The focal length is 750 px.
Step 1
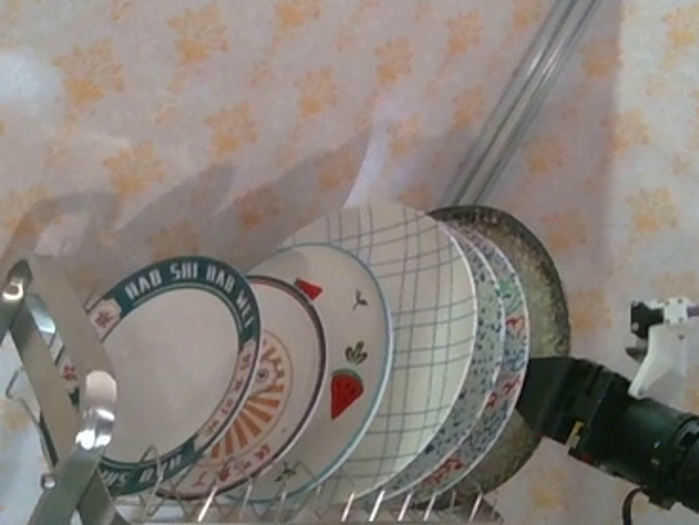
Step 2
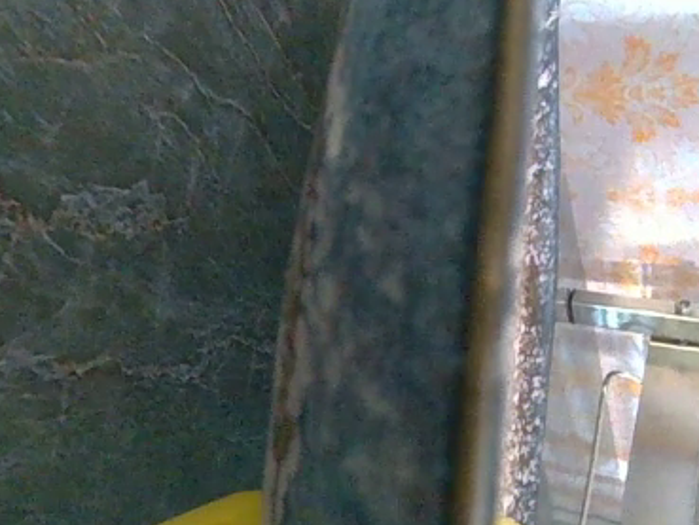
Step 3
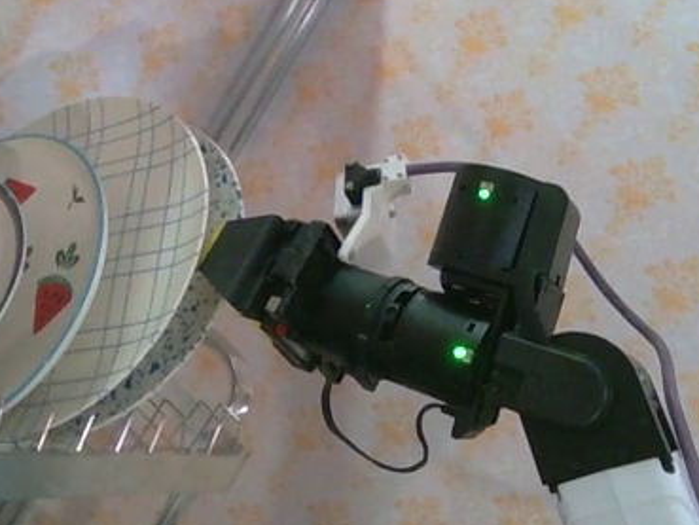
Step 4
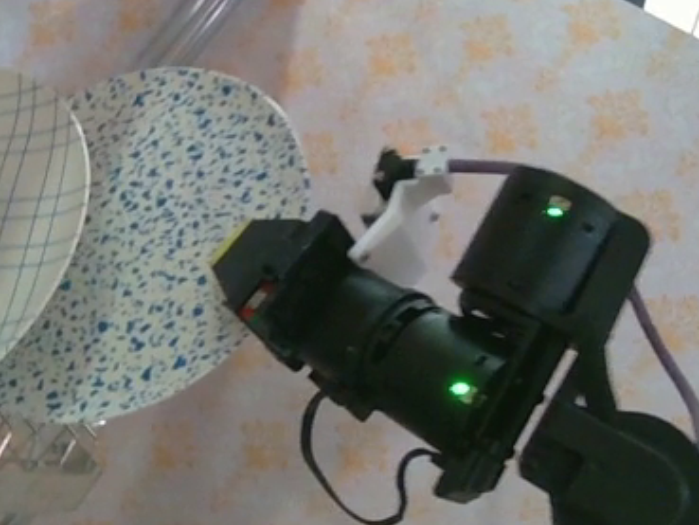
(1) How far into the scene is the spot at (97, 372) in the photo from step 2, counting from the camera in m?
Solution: About 0.105 meters.
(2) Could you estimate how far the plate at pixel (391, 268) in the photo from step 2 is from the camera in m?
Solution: The depth is 0.060 meters.
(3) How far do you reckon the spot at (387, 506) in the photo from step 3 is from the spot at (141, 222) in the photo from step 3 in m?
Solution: My estimate is 0.394 meters.
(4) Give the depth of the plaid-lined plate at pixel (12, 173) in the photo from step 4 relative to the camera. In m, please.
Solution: It's roughly 0.432 meters from the lens.
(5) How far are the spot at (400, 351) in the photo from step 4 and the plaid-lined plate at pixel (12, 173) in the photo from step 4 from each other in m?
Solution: 0.262 meters or so.
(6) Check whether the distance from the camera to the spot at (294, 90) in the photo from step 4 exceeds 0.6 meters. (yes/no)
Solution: yes
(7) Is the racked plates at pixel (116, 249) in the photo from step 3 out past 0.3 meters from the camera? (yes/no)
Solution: yes
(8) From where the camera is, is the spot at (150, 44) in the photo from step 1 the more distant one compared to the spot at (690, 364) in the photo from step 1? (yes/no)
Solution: no
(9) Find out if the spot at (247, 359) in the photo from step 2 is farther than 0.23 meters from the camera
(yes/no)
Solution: no
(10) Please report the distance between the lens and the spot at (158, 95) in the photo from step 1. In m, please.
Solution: The depth is 0.596 meters.
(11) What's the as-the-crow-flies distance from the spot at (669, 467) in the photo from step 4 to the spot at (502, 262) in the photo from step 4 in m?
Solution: About 0.098 meters, straight-line.
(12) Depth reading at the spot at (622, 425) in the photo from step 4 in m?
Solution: Looks like 0.284 meters.
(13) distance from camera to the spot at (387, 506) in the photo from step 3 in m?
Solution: Approximately 0.719 meters.
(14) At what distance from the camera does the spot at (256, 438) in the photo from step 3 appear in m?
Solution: I'd estimate 0.786 meters.
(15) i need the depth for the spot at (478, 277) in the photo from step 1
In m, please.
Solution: Depth: 0.547 meters.
